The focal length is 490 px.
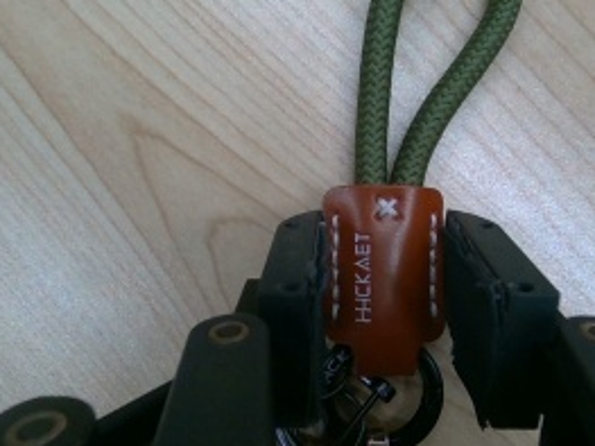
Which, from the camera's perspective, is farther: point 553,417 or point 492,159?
point 492,159

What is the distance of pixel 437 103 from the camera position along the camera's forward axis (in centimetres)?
10.2

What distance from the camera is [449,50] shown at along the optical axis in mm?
111

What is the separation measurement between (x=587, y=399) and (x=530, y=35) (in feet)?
0.28

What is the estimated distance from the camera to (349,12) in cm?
11.4

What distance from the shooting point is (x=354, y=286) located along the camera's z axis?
0.09 m

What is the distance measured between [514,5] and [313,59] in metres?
0.05

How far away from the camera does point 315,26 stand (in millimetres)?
114

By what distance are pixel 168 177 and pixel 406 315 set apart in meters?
0.06

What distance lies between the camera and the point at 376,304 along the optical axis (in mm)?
85

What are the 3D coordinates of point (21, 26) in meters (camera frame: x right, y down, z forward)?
(-0.065, -0.047, 0.122)

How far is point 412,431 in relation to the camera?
0.325ft

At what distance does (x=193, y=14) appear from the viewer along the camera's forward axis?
0.386 ft

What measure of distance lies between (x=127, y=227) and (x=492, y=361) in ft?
0.28

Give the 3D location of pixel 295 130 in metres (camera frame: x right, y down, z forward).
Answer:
(0.000, -0.021, 0.114)

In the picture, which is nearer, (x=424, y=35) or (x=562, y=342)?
(x=562, y=342)

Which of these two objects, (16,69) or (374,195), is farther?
(16,69)

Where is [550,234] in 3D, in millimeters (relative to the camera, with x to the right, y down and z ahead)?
(58, 3, 107)

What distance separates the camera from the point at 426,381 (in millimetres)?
85

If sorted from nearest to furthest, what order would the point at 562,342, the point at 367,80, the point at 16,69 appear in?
the point at 562,342 < the point at 367,80 < the point at 16,69

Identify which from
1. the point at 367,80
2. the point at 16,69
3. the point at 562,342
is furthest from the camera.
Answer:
the point at 16,69

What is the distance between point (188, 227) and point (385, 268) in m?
0.05

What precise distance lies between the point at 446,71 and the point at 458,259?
4.6 cm
